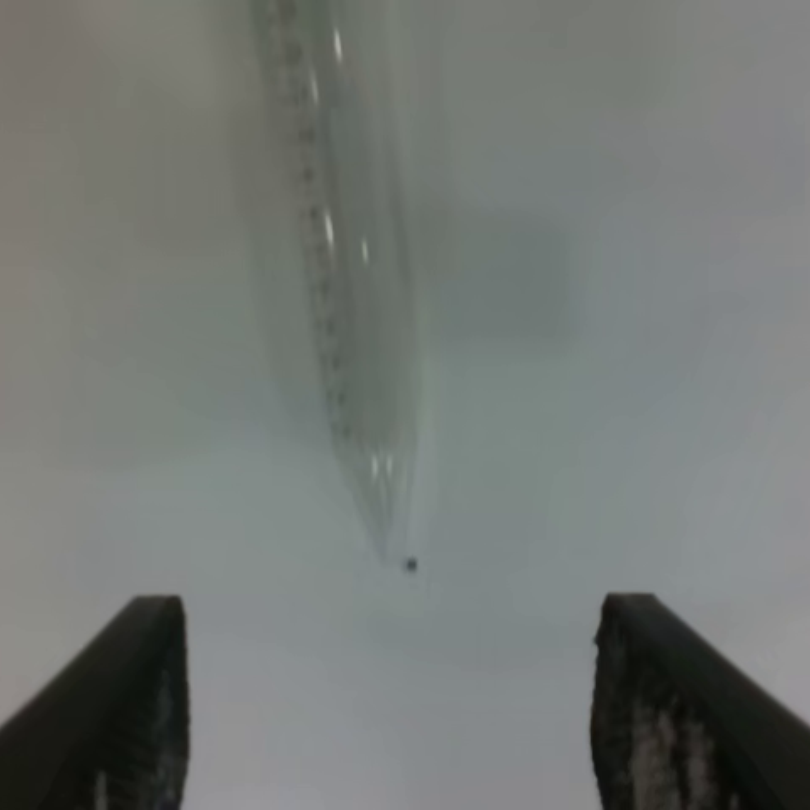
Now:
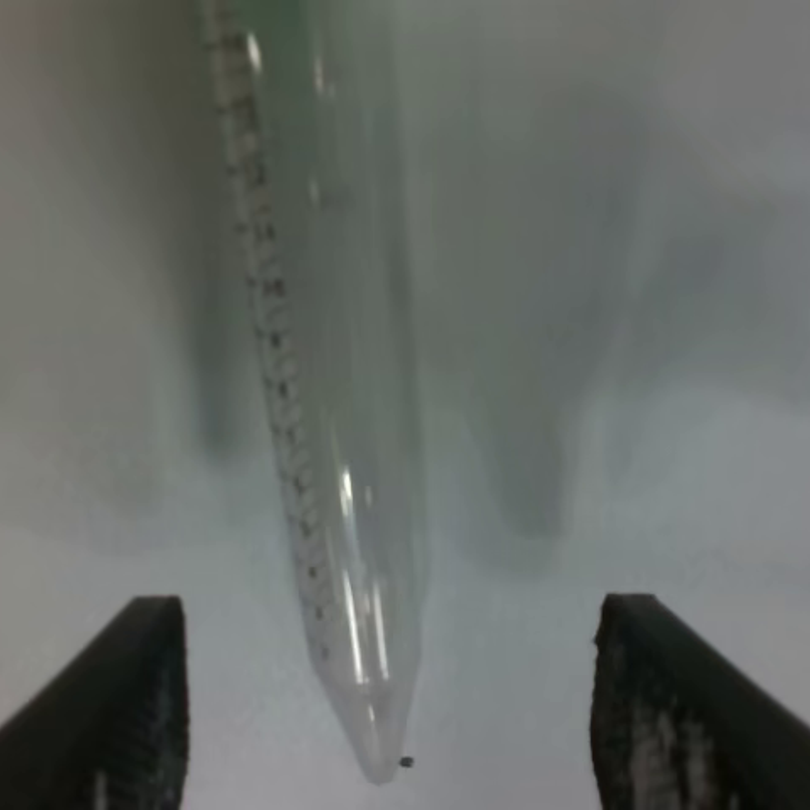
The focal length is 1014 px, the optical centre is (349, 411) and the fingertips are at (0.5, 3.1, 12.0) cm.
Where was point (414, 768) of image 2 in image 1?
[418, 575]
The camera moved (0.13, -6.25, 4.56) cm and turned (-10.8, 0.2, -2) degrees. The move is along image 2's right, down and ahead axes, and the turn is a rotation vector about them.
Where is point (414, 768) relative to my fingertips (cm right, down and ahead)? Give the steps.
Same point in image 1: (418, 575)
Lens distortion: small
With the camera's turn undone = (418, 575) rotated by (10.8, -0.2, 2) degrees = (411, 385)
Disparity in y = 385 - 768 = -383 px
Pixels from centre = 385 - 411 = -26 px
Depth = (focal length · move down - pixels from centre · move ahead) / disparity = (1014 · (-6.25) - (-26) · 4.56) / (-383) = (-6337.5 - (-118.56)) / (-383) = -6218.94 / (-383) = 16.2 cm
Right of the camera = (x - centre x) · depth / focal length = (414 - 349) · 16.2 / 1014 = 1.0 cm
Down from the camera = (y - centre y) · depth / focal length = (768 - 411) · 16.2 / 1014 = 5.7 cm
Offset = (right, down, depth) - fingertips = (1.0, 5.7, 16.2) - (0.5, 3.1, 12.0) = (0.5, 2.6, 4.2) cm
Would closing now pinch that exact spot? no
